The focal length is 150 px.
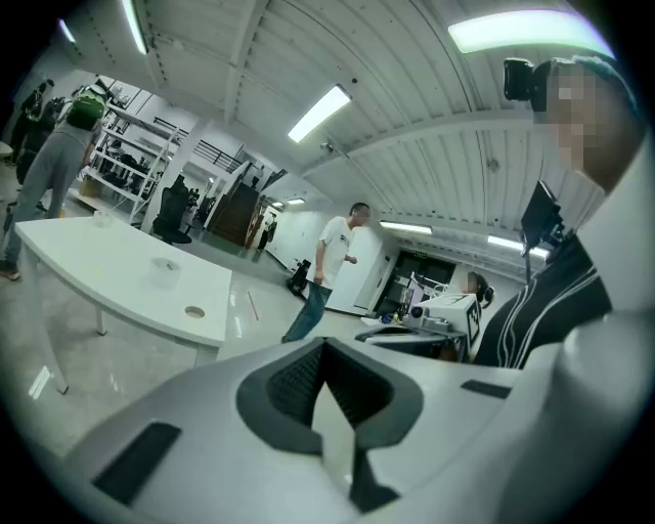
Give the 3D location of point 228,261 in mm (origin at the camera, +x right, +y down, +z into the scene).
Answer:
(-1900, -5, 2685)

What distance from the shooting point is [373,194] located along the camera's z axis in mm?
2741

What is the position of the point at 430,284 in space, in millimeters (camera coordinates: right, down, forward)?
(2570, 557, 3418)

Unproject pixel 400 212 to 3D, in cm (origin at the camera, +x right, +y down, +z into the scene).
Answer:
(147.0, -99.3, 284.8)

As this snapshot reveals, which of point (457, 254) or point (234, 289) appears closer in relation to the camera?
point (234, 289)

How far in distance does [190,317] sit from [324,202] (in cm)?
400.2

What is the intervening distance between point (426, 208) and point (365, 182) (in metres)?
1.13

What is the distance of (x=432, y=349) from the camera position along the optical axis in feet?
0.44

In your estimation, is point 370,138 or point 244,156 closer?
point 370,138

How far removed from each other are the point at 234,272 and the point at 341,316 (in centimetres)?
232.3

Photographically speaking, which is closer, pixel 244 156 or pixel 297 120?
pixel 297 120

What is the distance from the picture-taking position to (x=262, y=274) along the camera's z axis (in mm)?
3106

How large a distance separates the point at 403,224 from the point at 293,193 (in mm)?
3224

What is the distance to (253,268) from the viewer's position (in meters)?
2.98

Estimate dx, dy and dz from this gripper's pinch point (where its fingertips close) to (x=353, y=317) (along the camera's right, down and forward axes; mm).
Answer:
(611, 1270, 3377)

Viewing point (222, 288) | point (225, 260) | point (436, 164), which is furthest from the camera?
point (225, 260)

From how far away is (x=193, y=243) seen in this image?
2.27m

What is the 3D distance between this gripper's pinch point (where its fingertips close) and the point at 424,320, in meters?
0.13

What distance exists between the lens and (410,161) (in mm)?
1575

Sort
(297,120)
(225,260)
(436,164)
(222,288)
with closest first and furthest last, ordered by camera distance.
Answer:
1. (222,288)
2. (436,164)
3. (297,120)
4. (225,260)

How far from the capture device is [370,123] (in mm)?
1319

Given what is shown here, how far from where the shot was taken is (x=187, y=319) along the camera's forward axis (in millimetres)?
264

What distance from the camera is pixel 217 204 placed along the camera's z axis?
10.979 feet

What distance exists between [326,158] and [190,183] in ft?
20.79

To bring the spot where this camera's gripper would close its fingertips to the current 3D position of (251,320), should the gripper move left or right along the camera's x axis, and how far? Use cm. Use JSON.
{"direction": "left", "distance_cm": 86.2}

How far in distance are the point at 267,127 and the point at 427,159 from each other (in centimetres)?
248.6

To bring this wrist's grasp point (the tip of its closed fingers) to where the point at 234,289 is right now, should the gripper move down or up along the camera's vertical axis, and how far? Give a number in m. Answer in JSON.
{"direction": "down", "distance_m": 0.350}
